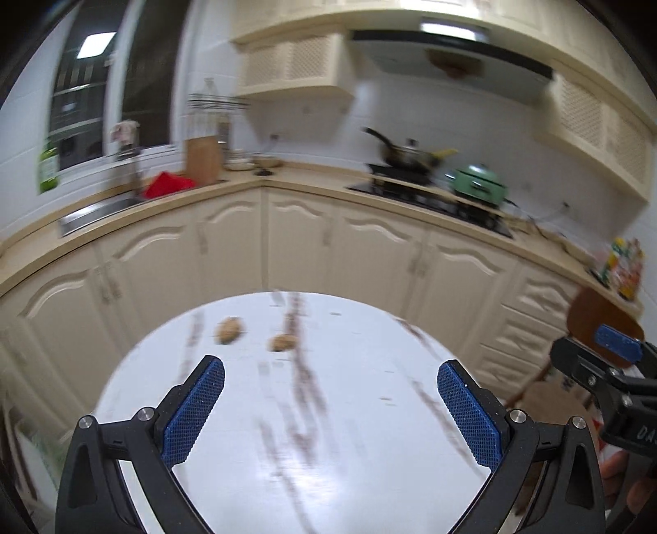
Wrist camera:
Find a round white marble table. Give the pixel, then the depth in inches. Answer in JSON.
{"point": [349, 473], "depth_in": 8.9}

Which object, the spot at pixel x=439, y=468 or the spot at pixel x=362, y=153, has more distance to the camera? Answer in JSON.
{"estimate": "spot at pixel x=362, y=153"}

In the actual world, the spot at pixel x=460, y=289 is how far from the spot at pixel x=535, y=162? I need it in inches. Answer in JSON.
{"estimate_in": 39.1}

